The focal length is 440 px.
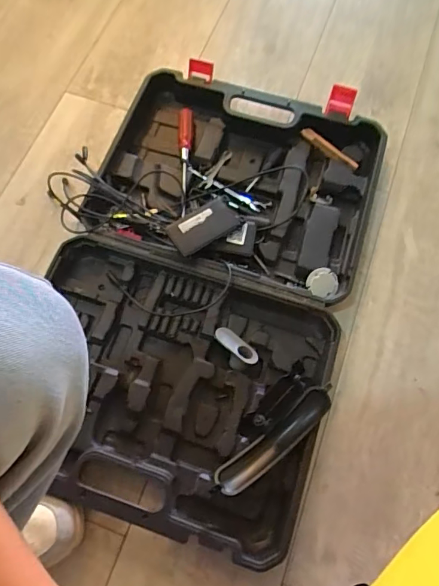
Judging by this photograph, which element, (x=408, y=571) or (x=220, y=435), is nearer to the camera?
(x=408, y=571)

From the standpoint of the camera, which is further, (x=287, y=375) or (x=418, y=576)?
(x=287, y=375)

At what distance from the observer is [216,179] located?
0.690 m

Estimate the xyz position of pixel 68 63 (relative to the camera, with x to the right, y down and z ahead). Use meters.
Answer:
(-0.266, -0.403, 0.775)

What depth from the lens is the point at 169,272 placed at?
2.064 ft

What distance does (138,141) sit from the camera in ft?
2.404

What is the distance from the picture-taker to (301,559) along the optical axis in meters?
0.531

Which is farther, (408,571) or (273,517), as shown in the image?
(273,517)

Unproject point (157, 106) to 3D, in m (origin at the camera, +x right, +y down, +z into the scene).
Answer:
(-0.103, -0.310, 0.732)

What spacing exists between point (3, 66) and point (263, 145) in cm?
46.3

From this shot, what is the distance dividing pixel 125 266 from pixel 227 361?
0.665ft

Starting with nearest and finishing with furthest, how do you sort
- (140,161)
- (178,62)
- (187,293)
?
(187,293) → (140,161) → (178,62)

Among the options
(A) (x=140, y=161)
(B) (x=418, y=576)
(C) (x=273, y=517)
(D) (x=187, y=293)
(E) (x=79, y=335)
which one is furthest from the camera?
(A) (x=140, y=161)

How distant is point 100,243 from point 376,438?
46.1 centimetres

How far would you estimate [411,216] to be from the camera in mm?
684

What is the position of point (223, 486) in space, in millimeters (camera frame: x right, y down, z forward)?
(5, 225, 511)

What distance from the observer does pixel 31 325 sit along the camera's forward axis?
219 mm

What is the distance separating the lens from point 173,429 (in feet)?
1.837

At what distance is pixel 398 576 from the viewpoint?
0.339m

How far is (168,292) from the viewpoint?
2.047 ft

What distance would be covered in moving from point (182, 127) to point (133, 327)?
32.4cm

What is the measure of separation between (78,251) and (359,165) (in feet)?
1.476

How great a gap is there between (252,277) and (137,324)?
0.173m
